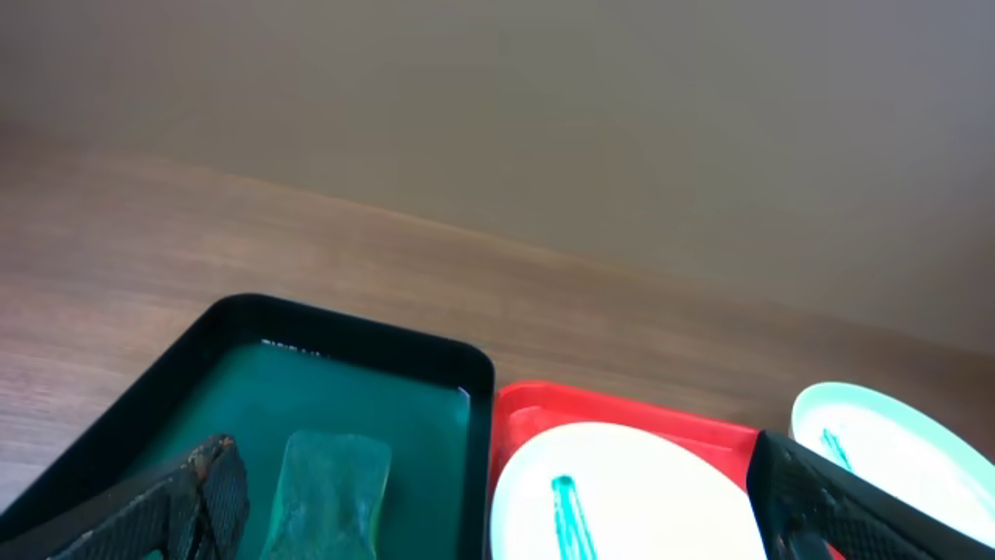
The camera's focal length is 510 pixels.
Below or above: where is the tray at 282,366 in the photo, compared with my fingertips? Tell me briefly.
In the photo, the tray at 282,366 is above the fingertips.
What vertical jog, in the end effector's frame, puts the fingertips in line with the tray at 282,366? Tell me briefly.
It's 126 mm down in the gripper's frame.
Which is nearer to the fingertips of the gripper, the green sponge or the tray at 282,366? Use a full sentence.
Measured against the green sponge and the tray at 282,366, the gripper tips sit closer to the green sponge.
